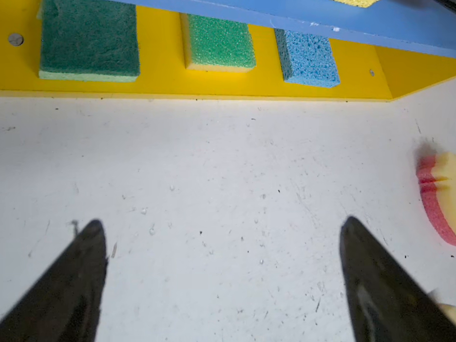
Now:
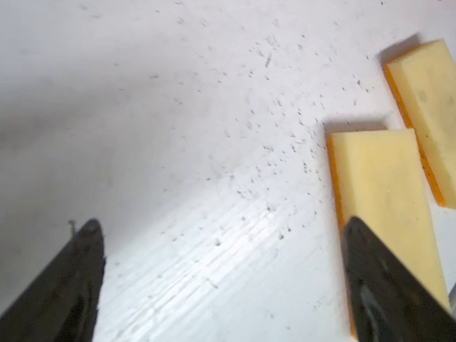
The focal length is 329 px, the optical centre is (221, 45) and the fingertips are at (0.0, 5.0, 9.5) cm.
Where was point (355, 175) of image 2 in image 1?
out of view
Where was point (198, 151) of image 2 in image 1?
out of view
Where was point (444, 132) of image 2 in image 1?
out of view
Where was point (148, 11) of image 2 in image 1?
[242, 251]
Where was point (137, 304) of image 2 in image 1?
out of view
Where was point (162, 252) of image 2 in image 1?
out of view
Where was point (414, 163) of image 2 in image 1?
out of view
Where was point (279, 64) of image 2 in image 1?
[325, 310]
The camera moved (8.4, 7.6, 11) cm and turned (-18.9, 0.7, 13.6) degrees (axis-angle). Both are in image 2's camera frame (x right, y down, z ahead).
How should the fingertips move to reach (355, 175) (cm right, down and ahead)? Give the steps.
Same point in image 1: out of view, so can't triangulate
Depth by eye: about 21.3 cm
Right of the camera: about 8.7 cm
Down from the camera: about 7.9 cm
Offset = (right, down, depth) - fingertips = (8.7, 7.9, 21.3) - (0.0, 5.0, 9.5) = (8.7, 2.9, 11.8) cm
Would the fingertips close on that exact spot? no
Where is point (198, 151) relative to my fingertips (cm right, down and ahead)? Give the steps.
Same point in image 1: out of view, so can't triangulate
Depth by eye: about 19.1 cm
Right of the camera: about -1.3 cm
Down from the camera: about 5.8 cm
Offset = (right, down, depth) - fingertips = (-1.3, 5.8, 19.1) - (0.0, 5.0, 9.5) = (-1.3, 0.8, 9.6) cm
Would the fingertips close on that exact spot? no
